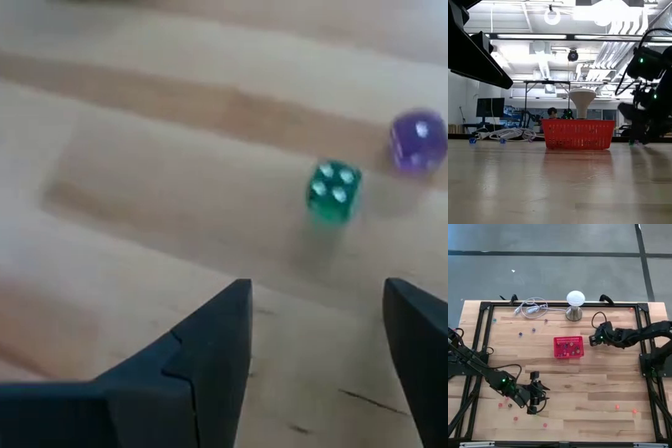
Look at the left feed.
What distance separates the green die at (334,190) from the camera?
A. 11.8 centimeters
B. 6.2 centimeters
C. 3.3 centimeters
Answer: A
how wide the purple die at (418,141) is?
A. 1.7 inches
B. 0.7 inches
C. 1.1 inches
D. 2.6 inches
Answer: B
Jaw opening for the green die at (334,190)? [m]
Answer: 0.015 meters
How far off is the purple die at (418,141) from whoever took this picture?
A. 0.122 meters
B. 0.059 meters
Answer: A
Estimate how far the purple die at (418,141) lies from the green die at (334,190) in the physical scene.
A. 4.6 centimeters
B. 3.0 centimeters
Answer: B
